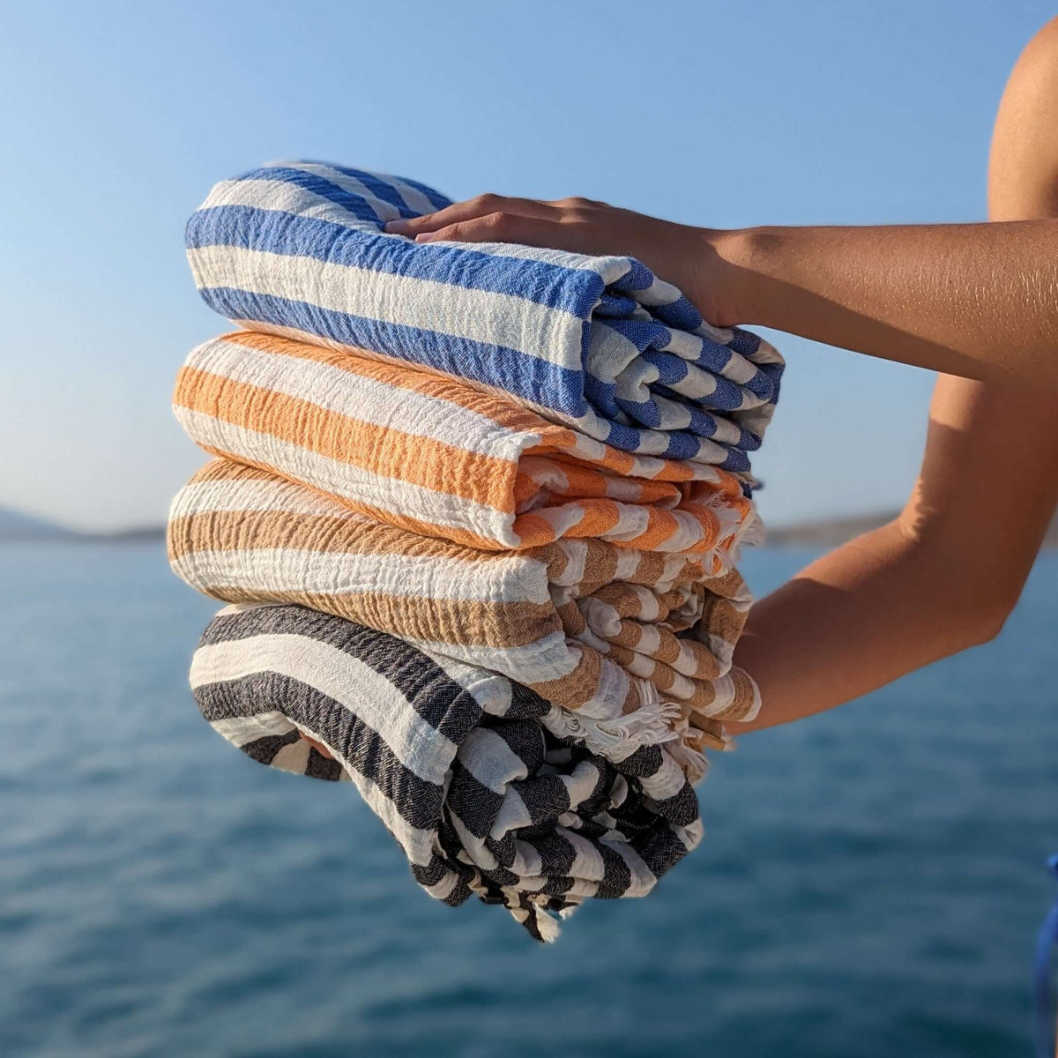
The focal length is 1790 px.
> For my lab report, what is the width of the stack of folded towel located at [465, 532], in centimeters? Return JSON.
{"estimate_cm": 33.2}
> how long is the blue striped towel located at [483, 310]
Report lengths in centimeters. Return JSON.
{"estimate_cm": 31.1}
